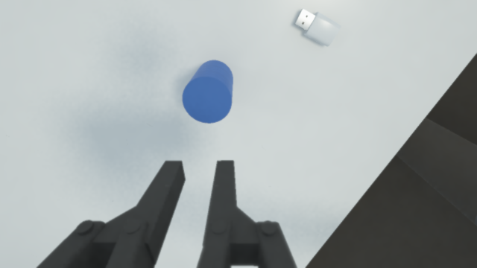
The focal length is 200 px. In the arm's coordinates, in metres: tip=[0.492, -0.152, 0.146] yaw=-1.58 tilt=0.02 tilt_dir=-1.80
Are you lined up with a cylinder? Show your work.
Cylinder: pixel (209, 92)
Spot straight below the gripper: (213, 116)
Gap right in the picture ≈ 0.000 m
Gap up in the picture ≈ 0.019 m
Picture right, in the arm's axes = (cos(yaw), sin(yaw)) = (cos(-1.58), sin(-1.58)) = (-0.009, -1.000)
Picture up, in the arm's axes = (-sin(yaw), cos(yaw)) = (1.000, -0.009)
Move = gap right · picture right + gap up · picture up = 0.000 · (-0.009, -1.000) + 0.019 · (1.000, -0.009) = (0.019, 0.000) m
New position = tip + move = (0.492, -0.152) + (0.019, 0.000) = (0.511, -0.152) m
Length of the move = √(0.019² + 0.000²) = 0.019 m
Lined up (within 0.02 m)? 0.019 < 0.02, so yes
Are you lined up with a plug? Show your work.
Plug: pixel (317, 27)
Spot straight below the gripper: (213, 116)
Gap right in the picture ≈ 0.084 m
Gap up in the picture ≈ 0.057 m
Picture right, in the arm's axes = (cos(yaw), sin(yaw)) = (cos(-1.58), sin(-1.58)) = (-0.009, -1.000)
Picture up, in the arm's axes = (-sin(yaw), cos(yaw)) = (1.000, -0.009)
Move = gap right · picture right + gap up · picture up = 0.084 · (-0.009, -1.000) + 0.057 · (1.000, -0.009) = (0.056, -0.085) m
New position = tip + move = (0.492, -0.152) + (0.056, -0.085) = (0.548, -0.237) m
Length of the move = √(0.056² + (-0.085)²) = 0.102 m
Lined up (within 0.02 m)? 0.102 ≥ 0.02, so no
